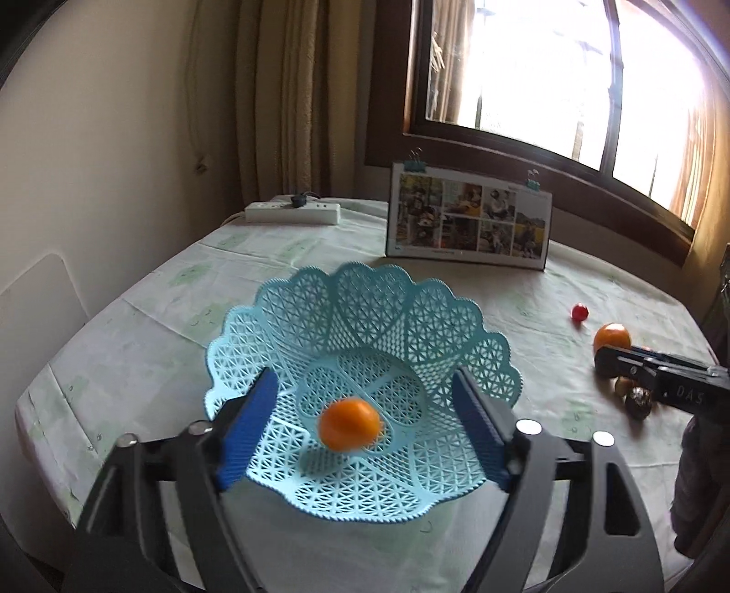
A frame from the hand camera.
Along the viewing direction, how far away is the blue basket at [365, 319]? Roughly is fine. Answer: roughly 27 cm
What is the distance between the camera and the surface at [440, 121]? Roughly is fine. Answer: roughly 81 cm
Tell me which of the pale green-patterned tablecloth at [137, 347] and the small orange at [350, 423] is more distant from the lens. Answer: the pale green-patterned tablecloth
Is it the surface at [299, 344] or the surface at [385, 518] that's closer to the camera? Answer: the surface at [385, 518]
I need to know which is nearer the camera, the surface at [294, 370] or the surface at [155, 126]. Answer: the surface at [294, 370]
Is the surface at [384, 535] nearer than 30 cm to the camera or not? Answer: yes
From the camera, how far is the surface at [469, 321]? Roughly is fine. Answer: roughly 23 cm
